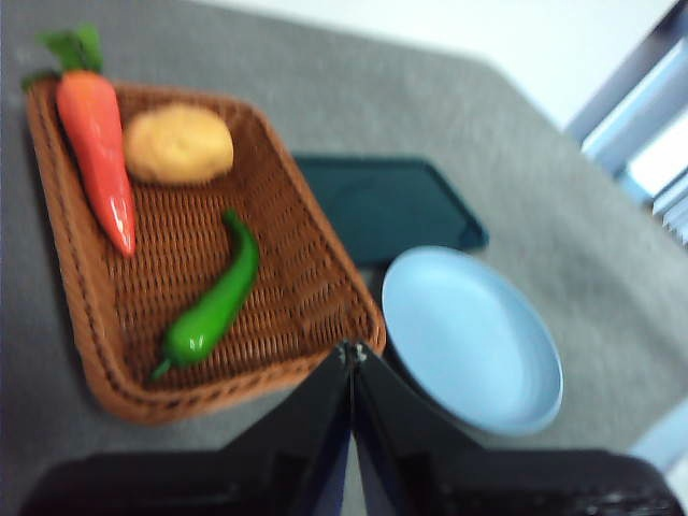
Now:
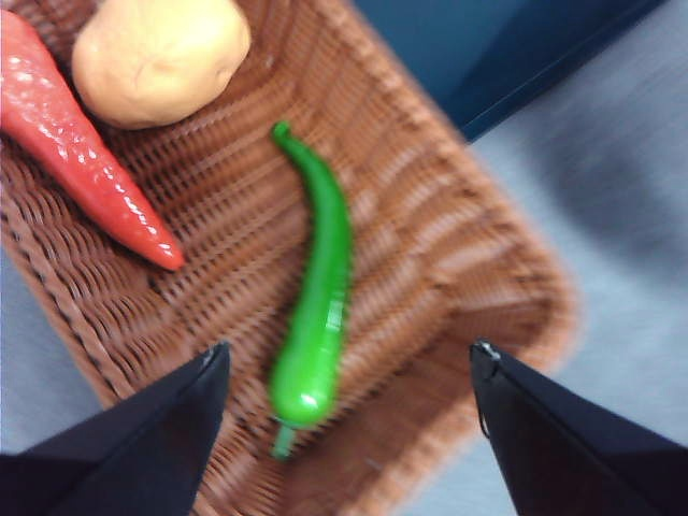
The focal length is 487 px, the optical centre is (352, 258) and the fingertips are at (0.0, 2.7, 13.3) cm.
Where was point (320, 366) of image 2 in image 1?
[210, 329]
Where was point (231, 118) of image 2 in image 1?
[201, 198]
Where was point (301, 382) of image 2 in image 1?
[193, 330]
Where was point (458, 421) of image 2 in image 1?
[296, 370]
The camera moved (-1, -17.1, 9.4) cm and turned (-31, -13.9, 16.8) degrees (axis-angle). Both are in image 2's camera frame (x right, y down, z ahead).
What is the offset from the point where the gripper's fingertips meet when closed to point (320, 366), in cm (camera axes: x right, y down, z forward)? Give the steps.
Same point in image 1: (210, 329)
Lens distortion: small
Without the rotation = (210, 329) rotated by (31, 13.9, -16.8) degrees = (316, 82)
Disparity in y = 82 − 366 = -284 px
Pixels from centre = 82 − 258 = -176 px
Depth = (focal length × move down − pixels from centre × move ahead) / disparity = (487 × (-17.1) − (-176) × 9.4) / (-284) = (-8327.7 − (-1654.4)) / (-284) = -6673.3 / (-284) = 23.5 cm
Right of the camera = (x − centre x) × depth / focal length = (320 − 352) × 23.5 / 487 = -1.5 cm
Down from the camera = (y − centre y) × depth / focal length = (366 − 258) × 23.5 / 487 = 5.2 cm
From the fingertips = (right, down, depth) − fingertips = (-1.5, 5.2, 23.5) − (0.0, 2.7, 13.3) = (-1.5, 2.5, 10.2) cm
Between the fingers? no
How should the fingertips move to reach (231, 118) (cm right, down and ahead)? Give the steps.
Same point in image 1: (201, 198)
Lens distortion: small
Without the rotation = (201, 198) rotated by (31, 13.9, -16.8) degrees = (250, -64)
Disparity in y = -64 − 118 = -182 px
Pixels from centre = -64 − 258 = -322 px
Depth = (focal length × move down − pixels from centre × move ahead) / disparity = (487 × (-17.1) − (-322) × 9.4) / (-182) = (-8327.7 − (-3026.8)) / (-182) = -5300.9 / (-182) = 29.1 cm
Right of the camera = (x − centre x) × depth / focal length = (231 − 352) × 29.1 / 487 = -7.2 cm
Down from the camera = (y − centre y) × depth / focal length = (118 − 258) × 29.1 / 487 = -8.4 cm
From the fingertips = (right, down, depth) − fingertips = (-7.2, -8.4, 29.1) − (0.0, 2.7, 13.3) = (-7.2, -11.1, 15.8) cm
Between the fingers? no
